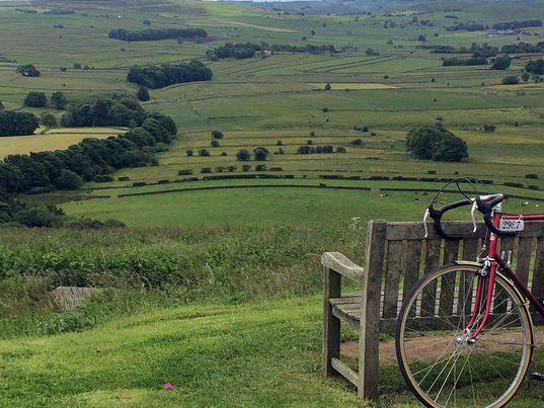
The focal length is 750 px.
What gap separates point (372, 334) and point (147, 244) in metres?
10.8

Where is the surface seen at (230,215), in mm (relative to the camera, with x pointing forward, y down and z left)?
(43919, 647, 2403)

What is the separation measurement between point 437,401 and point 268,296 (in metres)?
5.13

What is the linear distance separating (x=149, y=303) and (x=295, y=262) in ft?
11.0

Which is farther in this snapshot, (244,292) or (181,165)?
(181,165)

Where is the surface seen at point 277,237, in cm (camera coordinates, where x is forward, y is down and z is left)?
(1585, 70, -11)

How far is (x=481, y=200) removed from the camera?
593 cm

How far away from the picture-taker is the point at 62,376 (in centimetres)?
715

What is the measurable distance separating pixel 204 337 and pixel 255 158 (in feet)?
195

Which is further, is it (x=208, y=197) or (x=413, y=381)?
(x=208, y=197)

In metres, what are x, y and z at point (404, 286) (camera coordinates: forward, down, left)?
(6.09, 0.67, -1.08)

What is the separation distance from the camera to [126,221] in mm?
41662

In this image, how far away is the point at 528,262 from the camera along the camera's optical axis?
6277 mm

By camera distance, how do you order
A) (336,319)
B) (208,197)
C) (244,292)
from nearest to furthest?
(336,319)
(244,292)
(208,197)

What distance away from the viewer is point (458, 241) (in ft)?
20.3

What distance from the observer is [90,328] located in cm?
1004

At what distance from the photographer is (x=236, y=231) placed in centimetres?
1920

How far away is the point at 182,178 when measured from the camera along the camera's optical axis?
193ft

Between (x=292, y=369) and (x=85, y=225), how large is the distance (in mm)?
25753

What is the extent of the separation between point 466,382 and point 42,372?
3.98 meters

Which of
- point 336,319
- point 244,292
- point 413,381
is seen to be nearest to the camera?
point 413,381

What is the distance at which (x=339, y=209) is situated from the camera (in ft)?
147
